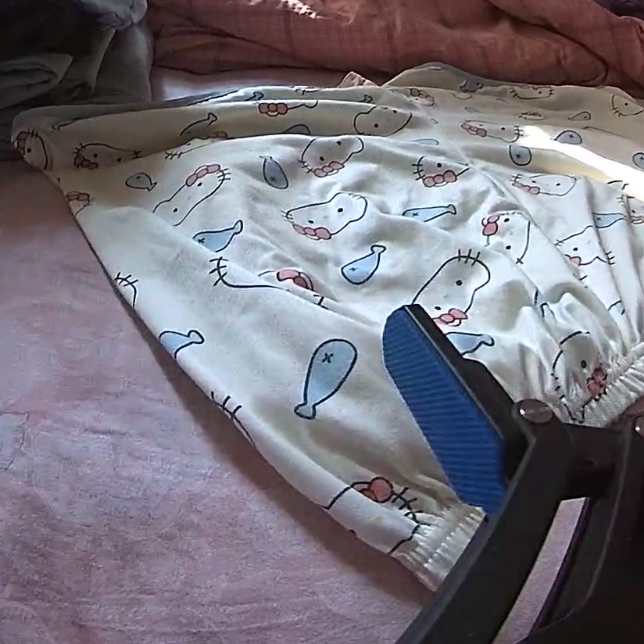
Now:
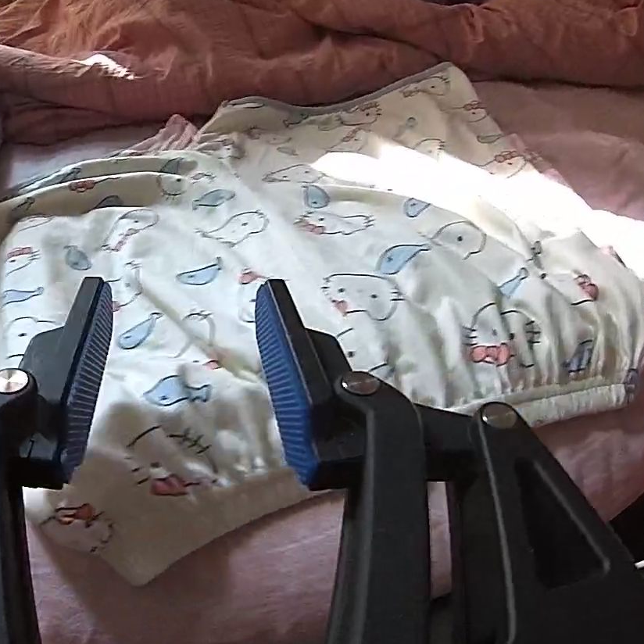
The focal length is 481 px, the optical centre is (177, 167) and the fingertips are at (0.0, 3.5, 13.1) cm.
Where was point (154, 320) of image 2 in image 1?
[379, 253]
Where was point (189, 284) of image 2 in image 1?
[416, 220]
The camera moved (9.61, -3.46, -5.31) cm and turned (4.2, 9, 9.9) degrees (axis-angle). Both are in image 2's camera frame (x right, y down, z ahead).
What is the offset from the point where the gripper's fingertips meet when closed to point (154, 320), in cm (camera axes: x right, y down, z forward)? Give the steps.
Match in image 1: (379, 253)
Lens distortion: too large to triangulate
Depth by eye: about 26.5 cm
Right of the camera: about -1.3 cm
Down from the camera: about 8.7 cm
Offset = (right, down, depth) - fingertips = (-1.3, 8.7, 26.5) - (0.0, 3.5, 13.1) = (-1.3, 5.2, 13.4) cm
Between the fingers? no
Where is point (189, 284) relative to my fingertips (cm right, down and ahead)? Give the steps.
Match in image 1: (416, 220)
Lens distortion: too large to triangulate
Depth by eye: about 28.8 cm
Right of the camera: about 0.7 cm
Down from the camera: about 7.2 cm
Offset = (right, down, depth) - fingertips = (0.7, 7.2, 28.8) - (0.0, 3.5, 13.1) = (0.7, 3.7, 15.7) cm
Between the fingers? no
